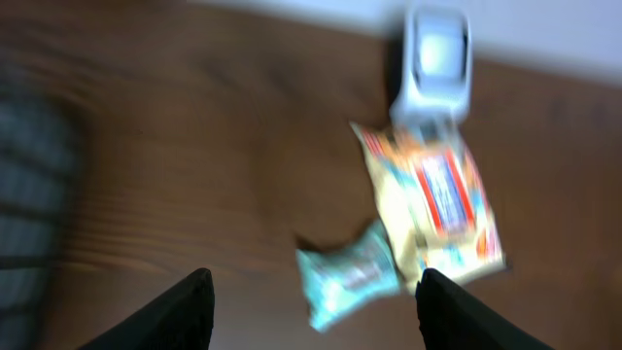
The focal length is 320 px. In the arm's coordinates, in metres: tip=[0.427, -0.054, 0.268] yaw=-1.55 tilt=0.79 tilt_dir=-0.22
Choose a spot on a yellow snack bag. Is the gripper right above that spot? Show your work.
Yellow snack bag: pixel (434, 212)
Where the gripper would land: (254, 278)
Error right in the image ≈ 0.193 m
Error up in the image ≈ 0.072 m
Image right, in the arm's axes = (cos(yaw), sin(yaw)) = (cos(-1.55), sin(-1.55)) = (0.021, -1.000)
Image up, in the arm's axes = (-sin(yaw), cos(yaw)) = (1.000, 0.021)
Move = error right * image right + error up * image up = 0.193 * (0.021, -1.000) + 0.072 * (1.000, 0.021) = (0.076, -0.191) m
New position = tip + move = (0.427, -0.054) + (0.076, -0.191) = (0.503, -0.245) m
Length of the move = sqrt(0.076^2 + (-0.191)^2) = 0.206 m
Lined up (within 0.02 m)? 0.206 >= 0.02, so no
